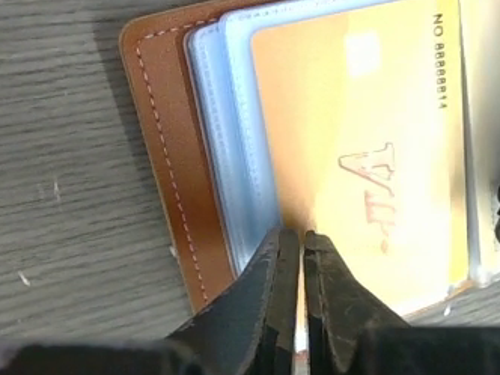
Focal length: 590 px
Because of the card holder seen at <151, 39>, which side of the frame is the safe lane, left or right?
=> right
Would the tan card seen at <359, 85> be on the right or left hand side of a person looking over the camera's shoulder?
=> right
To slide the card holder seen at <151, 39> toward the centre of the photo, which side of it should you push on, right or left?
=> left
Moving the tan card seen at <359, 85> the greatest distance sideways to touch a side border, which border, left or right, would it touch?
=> left
